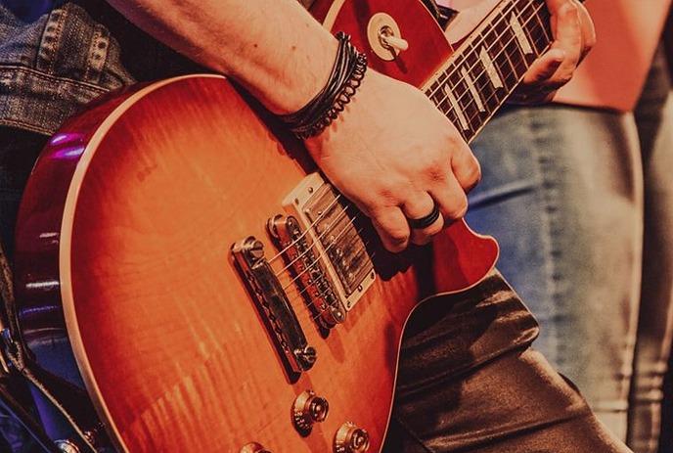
**wondering how long the beaded bracelet seen at <331, 92> is
A) 149mm B) 70mm C) 33mm**
B

**distance camera the beaded bracelet seen at <331, 92>
A) 2050mm B) 3363mm C) 762mm D) 1249mm**
C

